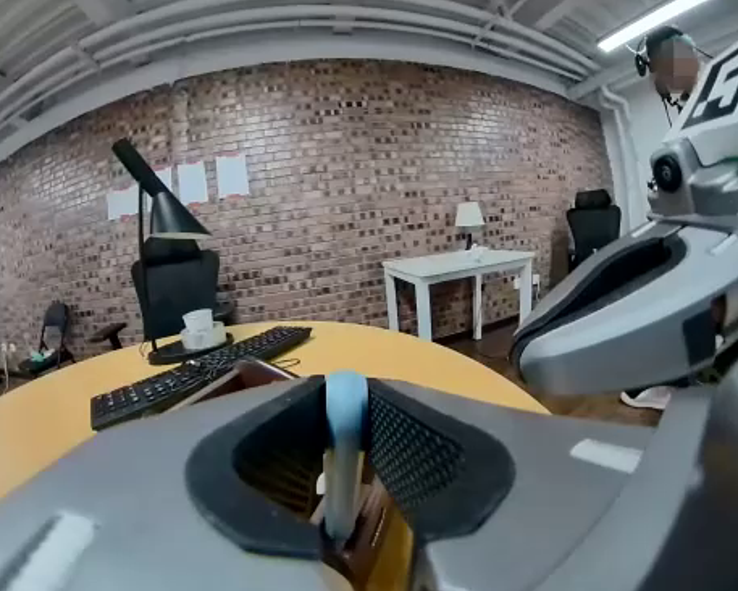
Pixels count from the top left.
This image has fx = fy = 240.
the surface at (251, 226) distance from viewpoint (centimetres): 152.2
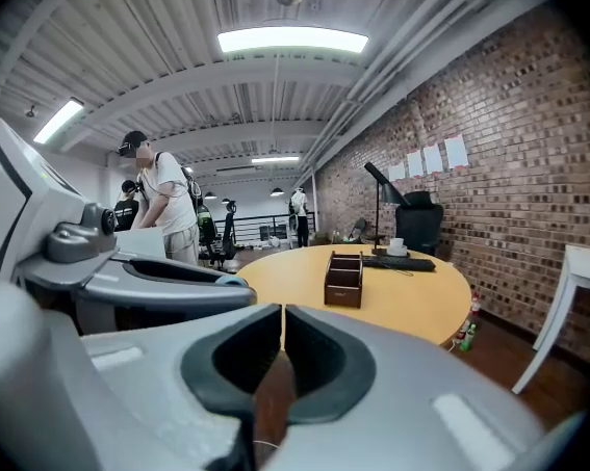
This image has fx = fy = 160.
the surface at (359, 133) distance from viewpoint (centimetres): 257.4
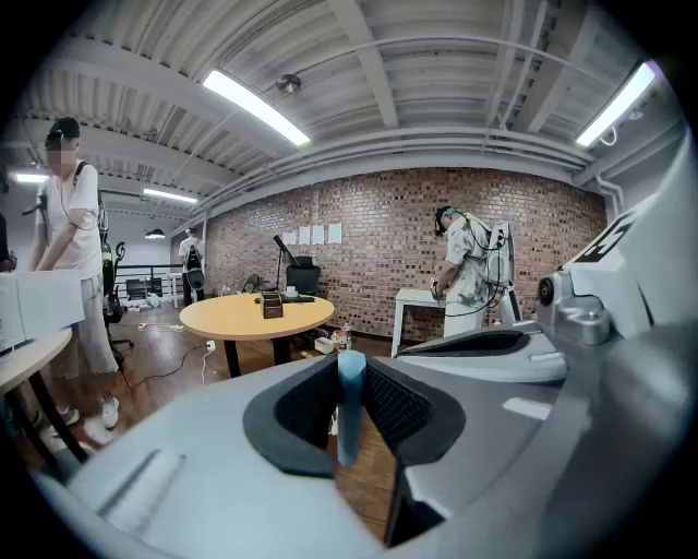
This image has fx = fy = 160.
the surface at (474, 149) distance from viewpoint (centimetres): 147.1
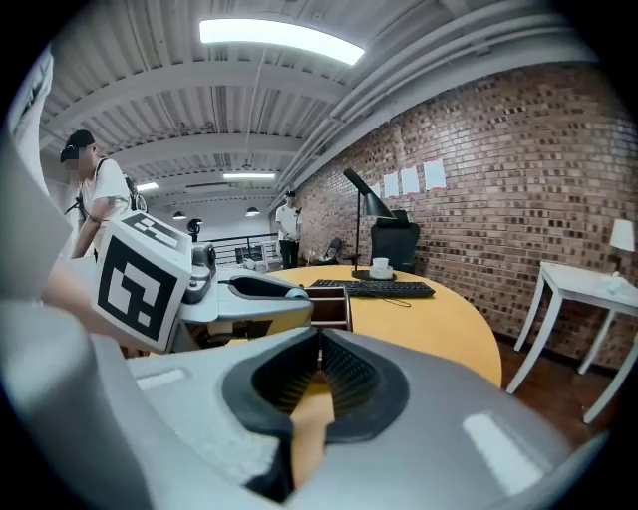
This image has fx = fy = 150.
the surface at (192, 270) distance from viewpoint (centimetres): 10.6
